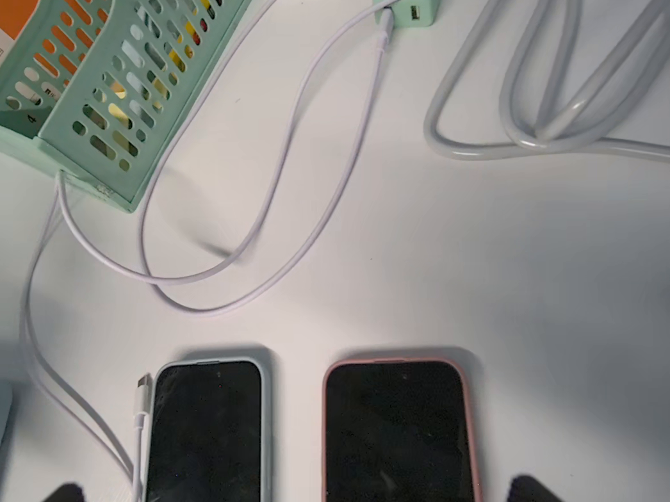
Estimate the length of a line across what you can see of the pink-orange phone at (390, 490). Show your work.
Physical span ~ 7.1 cm
Opposite edges: (324, 490), (475, 490)
Apparent span = 475 - 324 = 151 px
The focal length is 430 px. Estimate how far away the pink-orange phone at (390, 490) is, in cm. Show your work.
Distance from the camera = focal length * physical span / apparent span = 430 * 7.1 / 151 = 20.2 cm
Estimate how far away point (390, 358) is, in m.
0.23
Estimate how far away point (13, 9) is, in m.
0.33
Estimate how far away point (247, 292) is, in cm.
28.1
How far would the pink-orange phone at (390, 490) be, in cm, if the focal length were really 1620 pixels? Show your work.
Distance from the camera = focal length * physical span / apparent span = 1620 * 7.1 / 151 = 76.2 cm
